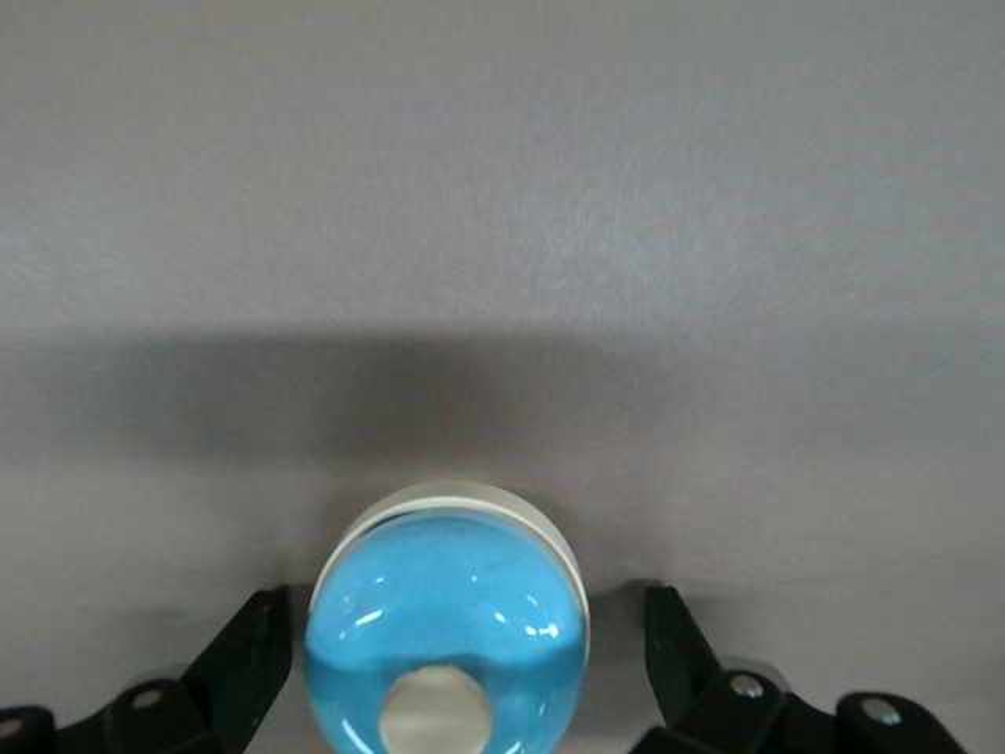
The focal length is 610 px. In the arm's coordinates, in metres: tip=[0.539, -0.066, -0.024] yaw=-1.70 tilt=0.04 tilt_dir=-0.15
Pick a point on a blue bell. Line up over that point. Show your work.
Blue bell: pixel (446, 627)
Spot straight below the gripper: (465, 600)
Gap right in the picture ≈ 0.000 m
Gap up in the picture ≈ 0.016 m, ignoring height (the point only appears below the landing spot because of the viewpoint)
Picture right, in the arm's axes = (cos(yaw), sin(yaw)) = (cos(-1.70), sin(-1.70)) = (-0.129, -0.992)
Picture up, in the arm's axes = (-sin(yaw), cos(yaw)) = (0.992, -0.129)
Move = gap right × picture right + gap up × picture up = 0.000 × (-0.129, -0.992) + 0.016 × (0.992, -0.129) = (0.016, -0.002) m
Target = tip + move = (0.539, -0.066) + (0.016, -0.002) = (0.555, -0.068) m
Length of the move = √(0.016² + (-0.002)²) = 0.016 m
Lined up before the move (within 0.02 m)? 0.016 < 0.02, so yes
